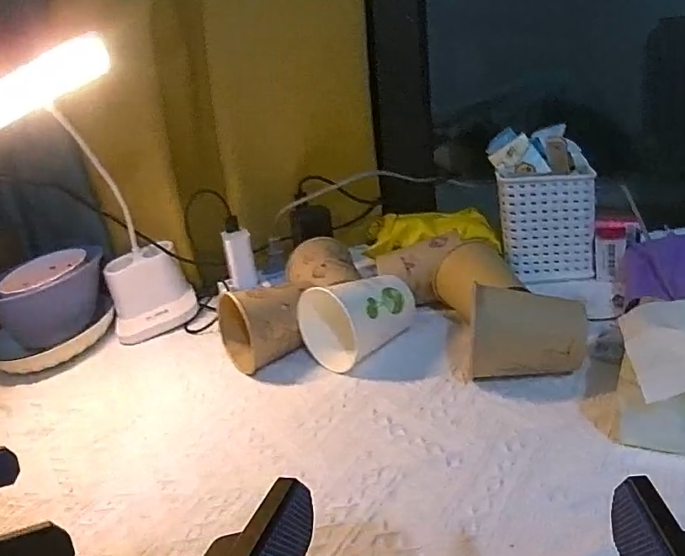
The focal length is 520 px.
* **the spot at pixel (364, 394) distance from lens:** 38.3 centimetres
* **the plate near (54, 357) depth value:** 50.4 centimetres
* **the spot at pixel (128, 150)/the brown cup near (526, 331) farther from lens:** the spot at pixel (128, 150)
